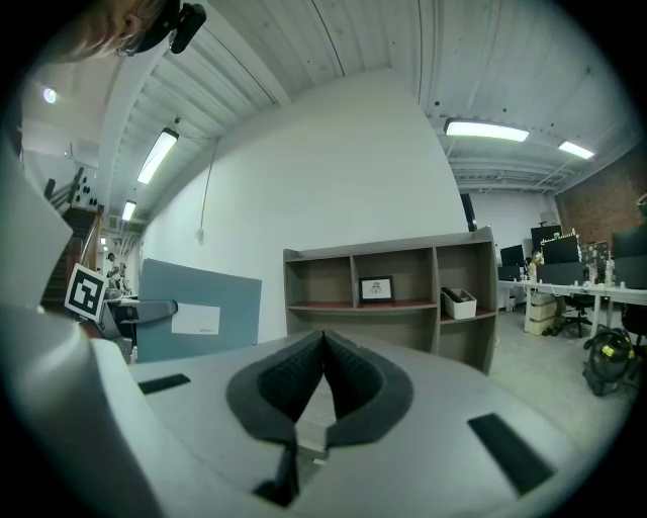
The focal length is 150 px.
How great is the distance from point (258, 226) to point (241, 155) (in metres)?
0.78

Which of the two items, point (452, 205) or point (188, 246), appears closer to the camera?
point (452, 205)

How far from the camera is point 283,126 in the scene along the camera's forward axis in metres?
0.97

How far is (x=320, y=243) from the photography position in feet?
2.55

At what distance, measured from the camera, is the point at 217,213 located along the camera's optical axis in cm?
112.2

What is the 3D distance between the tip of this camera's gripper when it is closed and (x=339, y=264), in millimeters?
620

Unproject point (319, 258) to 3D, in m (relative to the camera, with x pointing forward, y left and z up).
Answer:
(0.620, 0.015, -0.006)

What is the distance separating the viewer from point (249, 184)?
1014 millimetres

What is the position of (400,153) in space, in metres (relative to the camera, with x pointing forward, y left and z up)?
(0.666, -0.409, 0.550)

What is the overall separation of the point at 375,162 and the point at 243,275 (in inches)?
41.68

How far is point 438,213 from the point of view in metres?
0.59

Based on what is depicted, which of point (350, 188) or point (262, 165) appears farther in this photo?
point (262, 165)

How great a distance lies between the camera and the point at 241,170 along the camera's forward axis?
1072mm

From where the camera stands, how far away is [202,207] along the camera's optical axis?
4.046 feet

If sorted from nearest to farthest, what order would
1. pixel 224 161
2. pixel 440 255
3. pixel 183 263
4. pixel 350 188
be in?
pixel 440 255 < pixel 350 188 < pixel 224 161 < pixel 183 263

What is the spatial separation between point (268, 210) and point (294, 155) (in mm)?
414

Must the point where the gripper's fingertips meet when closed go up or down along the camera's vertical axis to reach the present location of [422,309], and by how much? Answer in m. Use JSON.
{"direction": "down", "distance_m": 0.169}

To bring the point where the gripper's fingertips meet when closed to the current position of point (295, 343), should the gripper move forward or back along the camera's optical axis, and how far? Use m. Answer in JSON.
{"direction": "back", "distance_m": 0.021}

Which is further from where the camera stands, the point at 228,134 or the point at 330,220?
the point at 228,134

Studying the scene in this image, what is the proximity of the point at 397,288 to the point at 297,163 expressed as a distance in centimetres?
92.0

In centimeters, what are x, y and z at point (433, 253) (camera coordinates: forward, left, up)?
(47.0, -38.6, 1.3)

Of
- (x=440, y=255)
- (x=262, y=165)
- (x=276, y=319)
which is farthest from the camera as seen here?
(x=262, y=165)

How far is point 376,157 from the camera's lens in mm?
710

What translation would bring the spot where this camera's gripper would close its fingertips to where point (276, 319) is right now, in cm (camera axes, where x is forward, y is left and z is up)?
(73.4, 27.1, -31.3)

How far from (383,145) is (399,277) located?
2.337ft

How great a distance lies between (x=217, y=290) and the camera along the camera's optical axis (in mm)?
253

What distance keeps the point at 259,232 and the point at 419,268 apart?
0.91m
